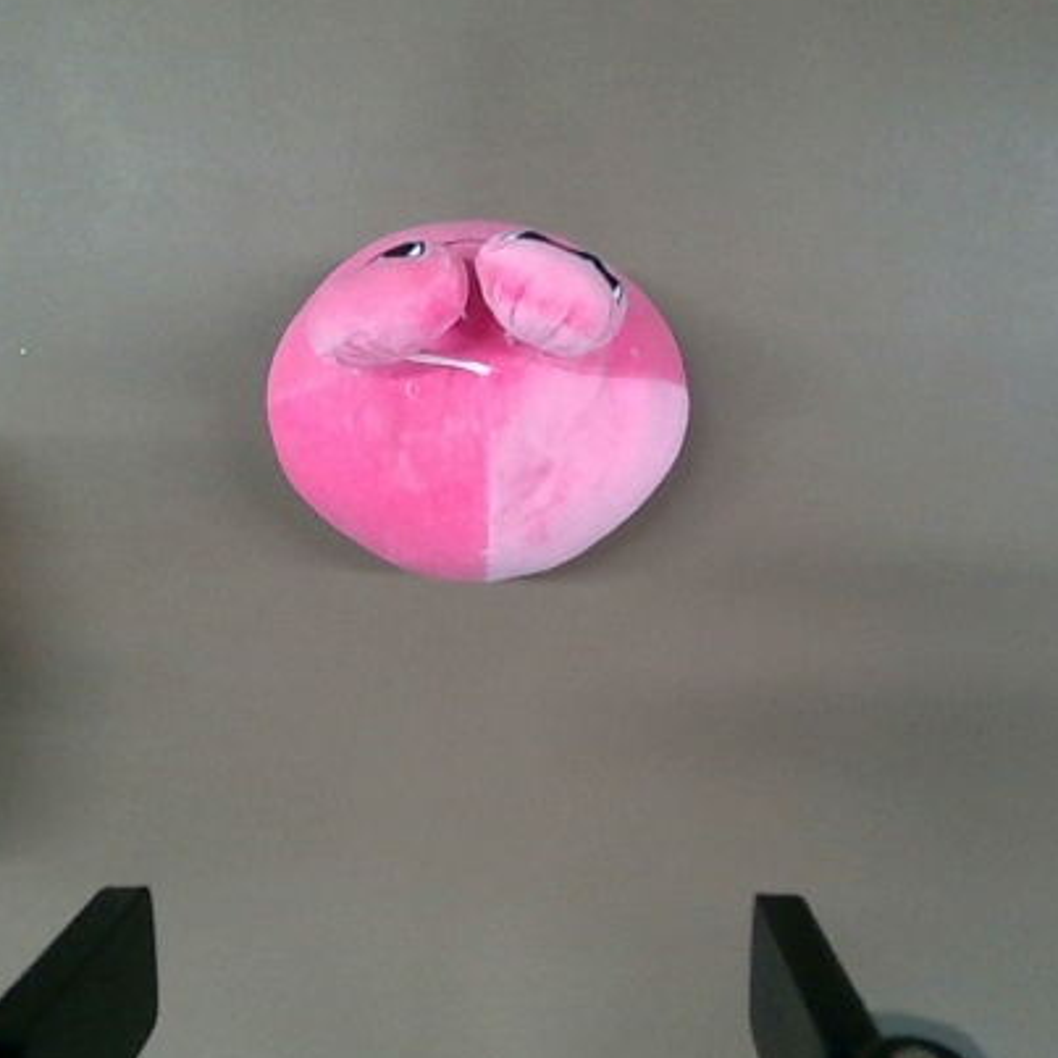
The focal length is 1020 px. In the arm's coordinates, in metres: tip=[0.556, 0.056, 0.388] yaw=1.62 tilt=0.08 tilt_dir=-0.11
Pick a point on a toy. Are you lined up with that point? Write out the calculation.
Toy: pixel (481, 389)
Spot straight below the gripper: (506, 567)
Error right in the image ~ -0.007 m
Error up in the image ~ 0.075 m
Image right, in the arm's axes = (cos(yaw), sin(yaw)) = (cos(1.62), sin(1.62)) = (-0.049, 0.999)
Image up, in the arm's axes = (-sin(yaw), cos(yaw)) = (-0.999, -0.049)
Move = error right * image right + error up * image up = -0.007 * (-0.049, 0.999) + 0.075 * (-0.999, -0.049) = (-0.075, -0.011) m
Target = tip + move = (0.556, 0.056) + (-0.075, -0.011) = (0.481, 0.045) m
Distance to move = sqrt((-0.075)**2 + (-0.011)**2) = 0.076 m
Lined up (within 0.02 m)? 0.076 >= 0.02, so no
